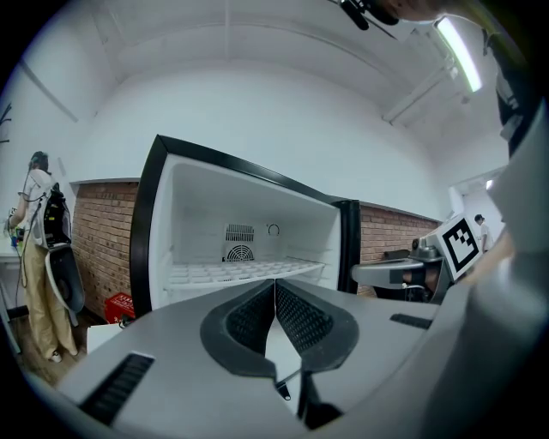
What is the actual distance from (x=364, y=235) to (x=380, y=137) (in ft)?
3.796

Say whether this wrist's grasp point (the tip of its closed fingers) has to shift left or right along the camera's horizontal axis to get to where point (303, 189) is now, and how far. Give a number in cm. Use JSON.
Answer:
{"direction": "right", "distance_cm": 4.7}

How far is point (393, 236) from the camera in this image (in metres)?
1.132

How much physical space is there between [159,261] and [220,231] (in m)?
0.224

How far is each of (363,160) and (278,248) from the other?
113.4 centimetres

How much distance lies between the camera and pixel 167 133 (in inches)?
25.79

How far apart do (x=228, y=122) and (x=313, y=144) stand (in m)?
0.641

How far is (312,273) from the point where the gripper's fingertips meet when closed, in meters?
0.288

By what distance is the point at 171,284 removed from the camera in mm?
134

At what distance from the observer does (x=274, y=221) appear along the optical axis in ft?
1.462

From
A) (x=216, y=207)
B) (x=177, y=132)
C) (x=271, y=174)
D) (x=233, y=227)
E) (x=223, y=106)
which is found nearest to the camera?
(x=271, y=174)

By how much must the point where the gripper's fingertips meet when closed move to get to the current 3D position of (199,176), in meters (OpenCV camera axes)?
(-0.104, -0.107, 0.039)

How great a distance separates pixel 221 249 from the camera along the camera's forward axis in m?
0.333

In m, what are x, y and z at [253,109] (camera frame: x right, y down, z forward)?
(-0.162, -0.841, 0.825)

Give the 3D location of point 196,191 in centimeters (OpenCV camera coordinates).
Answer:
(-12.9, -4.3, 19.2)

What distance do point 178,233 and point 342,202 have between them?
42.6 centimetres

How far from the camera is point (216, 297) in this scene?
0.237ft

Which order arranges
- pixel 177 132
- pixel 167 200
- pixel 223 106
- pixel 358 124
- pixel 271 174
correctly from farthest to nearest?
pixel 358 124, pixel 223 106, pixel 177 132, pixel 271 174, pixel 167 200

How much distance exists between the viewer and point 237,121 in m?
0.780

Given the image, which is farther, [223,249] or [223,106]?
[223,106]

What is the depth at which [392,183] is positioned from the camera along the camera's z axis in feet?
3.419

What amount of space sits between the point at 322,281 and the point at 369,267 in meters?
0.211

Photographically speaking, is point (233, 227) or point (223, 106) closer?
point (233, 227)

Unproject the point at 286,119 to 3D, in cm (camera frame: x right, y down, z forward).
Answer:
(9.8, -77.1, 87.1)

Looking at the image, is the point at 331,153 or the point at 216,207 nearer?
the point at 216,207

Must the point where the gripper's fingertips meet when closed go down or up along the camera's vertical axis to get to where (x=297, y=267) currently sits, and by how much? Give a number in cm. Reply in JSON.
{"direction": "down", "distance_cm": 6.5}

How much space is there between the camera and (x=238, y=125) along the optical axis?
0.780 metres
